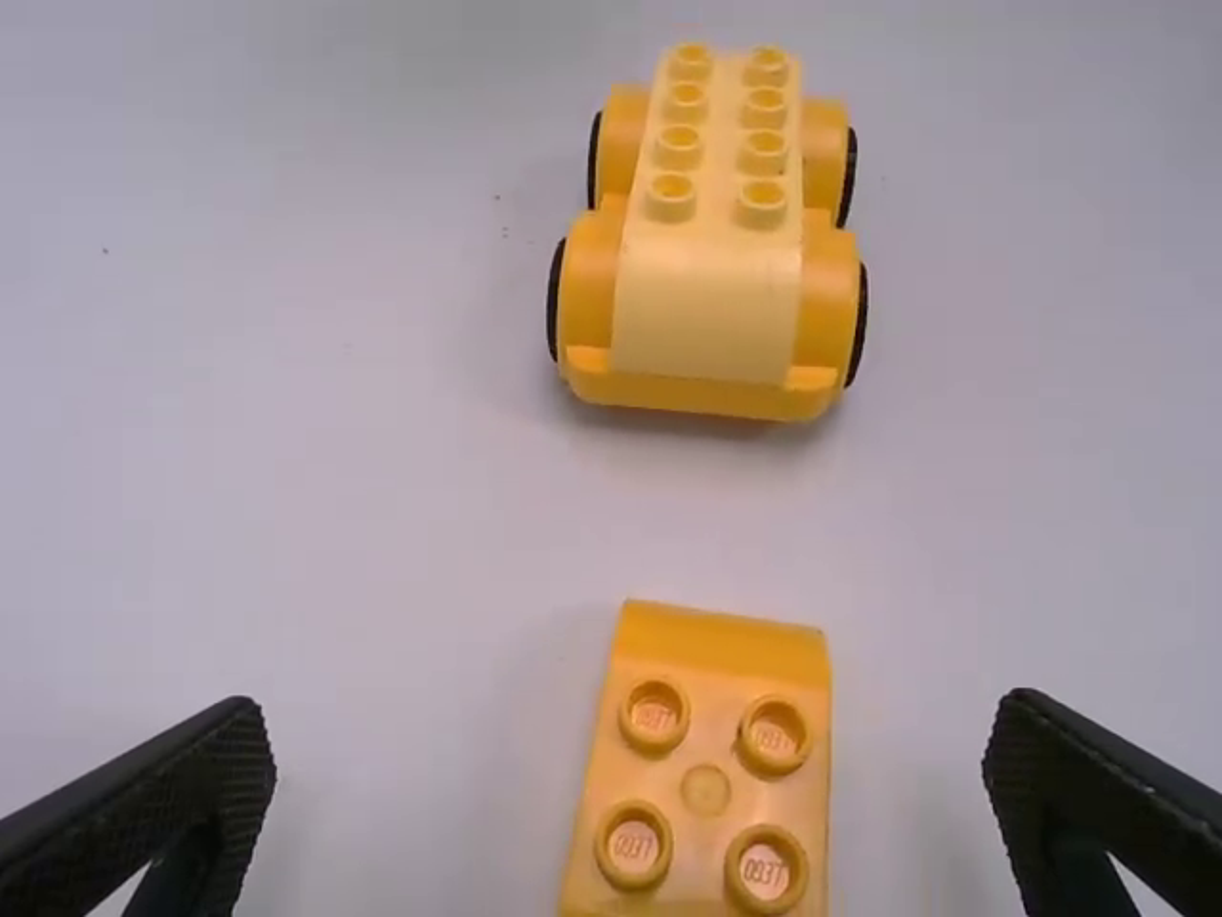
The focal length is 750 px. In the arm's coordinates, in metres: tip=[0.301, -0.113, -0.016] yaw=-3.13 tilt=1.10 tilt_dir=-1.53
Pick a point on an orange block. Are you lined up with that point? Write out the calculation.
Orange block: at (707, 789)
Where the gripper would land if lowered vertically: (633, 745)
Offset right in the image ≈ 0.010 m
Offset up in the image ≈ -0.006 m
Image right, in the arm's axes = (cos(yaw), sin(yaw)) = (cos(-3.13), sin(-3.13)) = (-1.000, -0.012)
Image up, in the arm's axes = (-sin(yaw), cos(yaw)) = (0.012, -1.000)
Move = offset right × image right + offset up × image up = 0.010 × (-1.000, -0.012) + (-0.006) × (0.012, -1.000) = (-0.010, 0.006) m
Goal = tip + move = (0.301, -0.113) + (-0.010, 0.006) = (0.291, -0.107) m
Distance to move = √((-0.010)² + 0.006²) = 0.012 m
Lined up (within 0.02 m)? 0.012 < 0.02, so yes
